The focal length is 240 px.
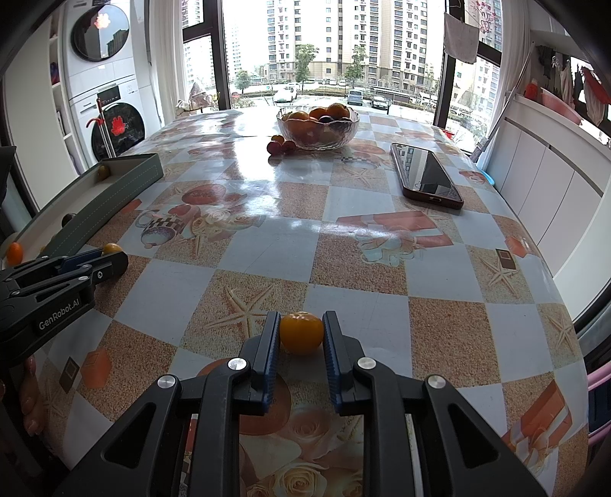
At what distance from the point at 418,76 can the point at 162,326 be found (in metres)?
3.29

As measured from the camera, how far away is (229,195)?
0.744 ft

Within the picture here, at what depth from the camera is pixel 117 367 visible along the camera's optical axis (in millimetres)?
104

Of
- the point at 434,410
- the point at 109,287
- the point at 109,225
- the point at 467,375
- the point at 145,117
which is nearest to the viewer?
the point at 434,410

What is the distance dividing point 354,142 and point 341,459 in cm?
38.7

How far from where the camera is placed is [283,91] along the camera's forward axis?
8.273 ft

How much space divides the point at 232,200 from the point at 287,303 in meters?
0.13

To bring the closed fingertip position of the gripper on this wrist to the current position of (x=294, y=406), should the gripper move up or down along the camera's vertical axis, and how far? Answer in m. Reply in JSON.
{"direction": "down", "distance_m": 0.033}

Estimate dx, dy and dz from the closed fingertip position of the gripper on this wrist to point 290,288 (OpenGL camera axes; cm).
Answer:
(-0.7, 1.9, -1.9)

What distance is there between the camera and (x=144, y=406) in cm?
4.8

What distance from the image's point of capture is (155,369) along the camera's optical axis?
4.21 inches

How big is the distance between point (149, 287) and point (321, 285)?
12.5 centimetres

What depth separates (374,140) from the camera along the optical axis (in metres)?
0.35

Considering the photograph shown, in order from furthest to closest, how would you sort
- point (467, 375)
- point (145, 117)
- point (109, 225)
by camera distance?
point (145, 117)
point (109, 225)
point (467, 375)

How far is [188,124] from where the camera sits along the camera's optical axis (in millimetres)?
510

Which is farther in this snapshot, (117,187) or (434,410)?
(117,187)

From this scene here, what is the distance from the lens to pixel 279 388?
4.11 inches

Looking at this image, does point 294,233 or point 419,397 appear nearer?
point 419,397

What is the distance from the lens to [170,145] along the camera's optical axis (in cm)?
38.6

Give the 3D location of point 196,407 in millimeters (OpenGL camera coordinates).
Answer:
(-34, -48, -61)

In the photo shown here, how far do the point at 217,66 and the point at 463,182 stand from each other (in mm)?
1964

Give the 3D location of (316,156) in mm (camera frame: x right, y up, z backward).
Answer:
(23, 139, -291)

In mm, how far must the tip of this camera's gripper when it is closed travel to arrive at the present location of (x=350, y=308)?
31

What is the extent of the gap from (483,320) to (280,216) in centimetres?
18.1

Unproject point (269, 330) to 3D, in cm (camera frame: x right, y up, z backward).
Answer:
(-1.3, -3.0, -9.8)

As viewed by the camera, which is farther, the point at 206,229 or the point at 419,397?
the point at 206,229

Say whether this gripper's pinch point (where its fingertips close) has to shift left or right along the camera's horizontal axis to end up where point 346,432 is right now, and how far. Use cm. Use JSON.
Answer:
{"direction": "right", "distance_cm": 2.1}
